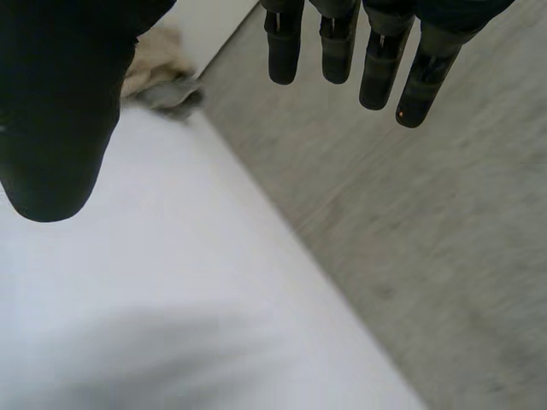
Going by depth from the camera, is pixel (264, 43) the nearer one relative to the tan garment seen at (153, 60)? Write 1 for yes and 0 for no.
0
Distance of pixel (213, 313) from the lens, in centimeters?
I'd estimate 32.2 centimeters.
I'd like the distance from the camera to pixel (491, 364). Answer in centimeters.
The depth is 50.4 centimeters.
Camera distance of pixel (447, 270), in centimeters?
That's 56.1 centimeters.
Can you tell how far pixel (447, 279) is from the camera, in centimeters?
It's about 55.8 centimeters away.
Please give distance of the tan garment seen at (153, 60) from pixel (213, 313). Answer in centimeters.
Estimated: 48.4 centimeters.
